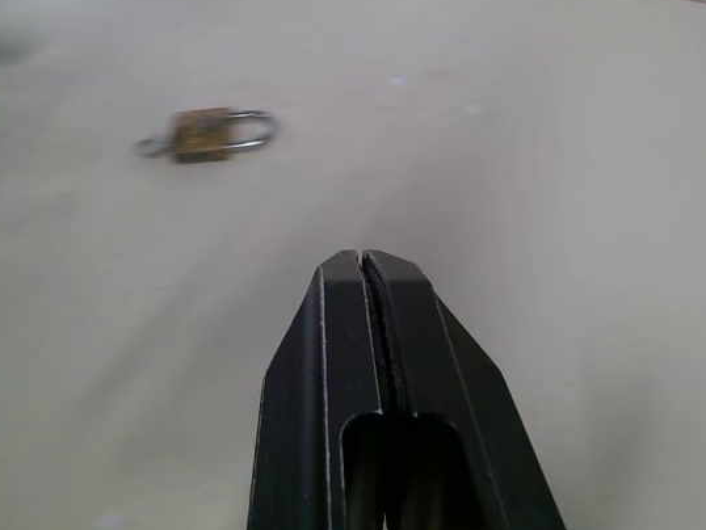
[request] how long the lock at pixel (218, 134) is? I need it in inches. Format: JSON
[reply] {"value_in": 2.2}
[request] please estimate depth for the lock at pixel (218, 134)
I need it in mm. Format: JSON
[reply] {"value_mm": 205}
